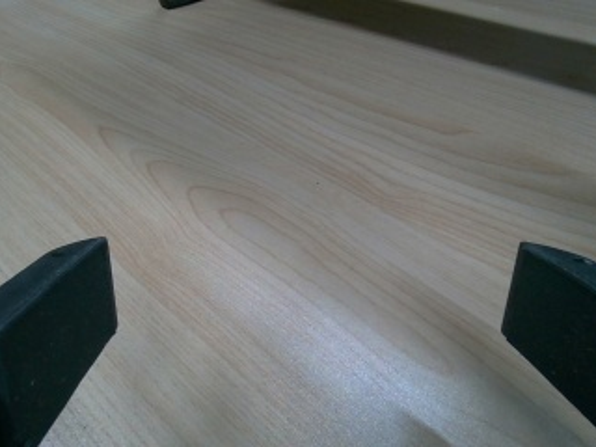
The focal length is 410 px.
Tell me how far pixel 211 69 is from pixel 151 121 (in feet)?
0.244

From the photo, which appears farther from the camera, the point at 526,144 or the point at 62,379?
the point at 526,144

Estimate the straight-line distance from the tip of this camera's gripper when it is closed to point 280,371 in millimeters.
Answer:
54

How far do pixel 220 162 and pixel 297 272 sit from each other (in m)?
0.083

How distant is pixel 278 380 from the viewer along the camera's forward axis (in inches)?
5.46

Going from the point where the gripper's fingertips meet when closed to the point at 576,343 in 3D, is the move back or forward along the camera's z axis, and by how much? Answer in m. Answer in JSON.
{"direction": "back", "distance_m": 0.037}

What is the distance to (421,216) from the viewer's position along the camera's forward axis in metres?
0.199

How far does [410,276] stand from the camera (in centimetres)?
17.4

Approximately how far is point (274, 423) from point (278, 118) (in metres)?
0.177

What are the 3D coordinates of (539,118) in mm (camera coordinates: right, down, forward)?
(154, -67, 268)

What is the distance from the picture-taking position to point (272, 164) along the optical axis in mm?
220

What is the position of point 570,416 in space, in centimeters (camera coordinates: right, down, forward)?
(8.9, 6.3, 13.8)

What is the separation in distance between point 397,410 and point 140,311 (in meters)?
0.099

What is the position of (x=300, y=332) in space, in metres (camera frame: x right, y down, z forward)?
(0.001, 0.041, 0.152)

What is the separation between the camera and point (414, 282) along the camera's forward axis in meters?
0.172

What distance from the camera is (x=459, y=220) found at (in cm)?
19.8

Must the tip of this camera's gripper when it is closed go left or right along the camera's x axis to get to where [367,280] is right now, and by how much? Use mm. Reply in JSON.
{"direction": "right", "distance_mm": 27}

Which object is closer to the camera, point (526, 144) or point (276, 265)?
point (276, 265)

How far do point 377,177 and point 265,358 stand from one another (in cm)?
11.5

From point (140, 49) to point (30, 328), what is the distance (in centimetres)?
30.1

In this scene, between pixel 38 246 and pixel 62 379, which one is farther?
pixel 38 246

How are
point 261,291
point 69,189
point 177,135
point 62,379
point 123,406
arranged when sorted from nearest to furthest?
point 62,379
point 123,406
point 261,291
point 69,189
point 177,135

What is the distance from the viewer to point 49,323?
2.58 inches

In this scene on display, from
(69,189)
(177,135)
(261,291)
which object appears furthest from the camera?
(177,135)

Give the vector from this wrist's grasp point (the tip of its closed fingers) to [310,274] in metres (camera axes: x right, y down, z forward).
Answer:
(0.004, 0.015, 0.058)

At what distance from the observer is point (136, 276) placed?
164 millimetres

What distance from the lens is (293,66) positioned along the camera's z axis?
11.83 inches
